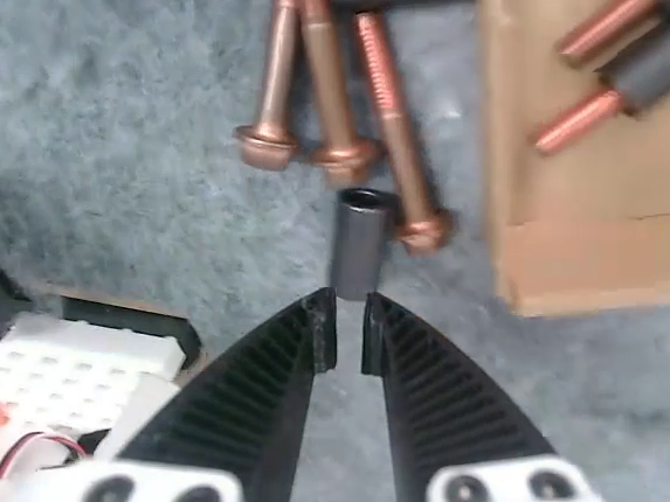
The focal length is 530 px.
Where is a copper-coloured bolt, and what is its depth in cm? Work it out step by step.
Pixel: (425, 232)
Opposite edges: (381, 18), (430, 252)
Size in the image = sqrt((430 - 381)^2 + (252 - 18)^2) = 239 px
Physical size ≈ 7.9 cm
Distance from the camera = focal length * physical size / size in the image = 530 * 7.9 / 239 = 17.5 cm
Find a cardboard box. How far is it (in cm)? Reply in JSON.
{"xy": [629, 218], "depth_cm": 18.8}
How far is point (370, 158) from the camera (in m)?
0.170
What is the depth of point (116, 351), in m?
0.197
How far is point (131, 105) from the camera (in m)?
0.176
